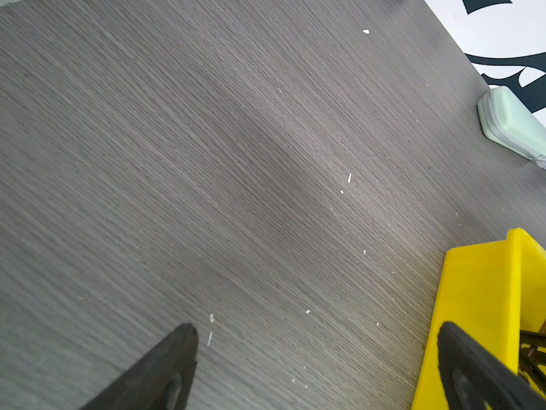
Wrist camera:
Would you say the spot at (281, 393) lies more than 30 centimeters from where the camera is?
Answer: Nope.
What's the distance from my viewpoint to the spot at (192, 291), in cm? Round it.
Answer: Approximately 16 centimeters.
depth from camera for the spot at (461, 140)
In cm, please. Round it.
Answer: Approximately 33 centimeters.
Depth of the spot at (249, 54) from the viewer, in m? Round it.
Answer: Approximately 0.23 meters.
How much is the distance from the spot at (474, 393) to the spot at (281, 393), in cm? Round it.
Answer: Approximately 13 centimeters.
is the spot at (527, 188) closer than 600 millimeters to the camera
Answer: Yep.
